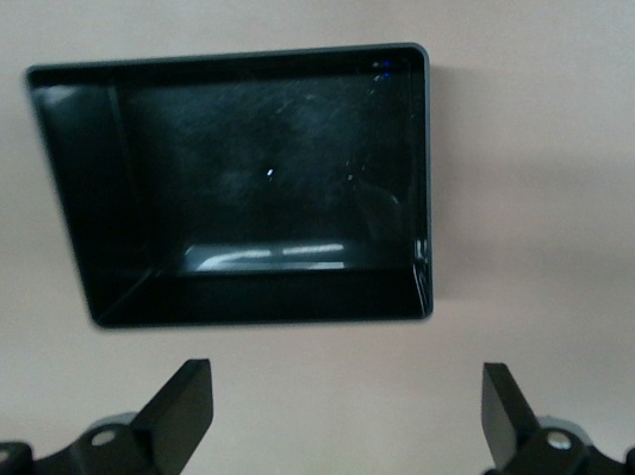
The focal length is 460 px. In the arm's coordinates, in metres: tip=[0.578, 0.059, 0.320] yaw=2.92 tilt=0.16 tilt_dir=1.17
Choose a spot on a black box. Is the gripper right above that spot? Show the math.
Black box: at (425, 170)
Going straight down, the gripper lands at: (377, 177)
Offset right in the image ~ 0.044 m
Offset up in the image ~ 0.025 m
Image right, in the arm's axes = (cos(yaw), sin(yaw)) = (cos(2.92), sin(2.92)) = (-0.976, 0.220)
Image up, in the arm's axes = (-sin(yaw), cos(yaw)) = (-0.220, -0.976)
Move = offset right * image right + offset up * image up = 0.044 * (-0.976, 0.220) + 0.025 * (-0.220, -0.976) = (-0.048, -0.015) m
Target = tip + move = (0.578, 0.059) + (-0.048, -0.015) = (0.530, 0.044) m
Distance to move = sqrt((-0.048)**2 + (-0.015)**2) = 0.050 m
Lined up (within 0.02 m)? 0.050 >= 0.02, so no
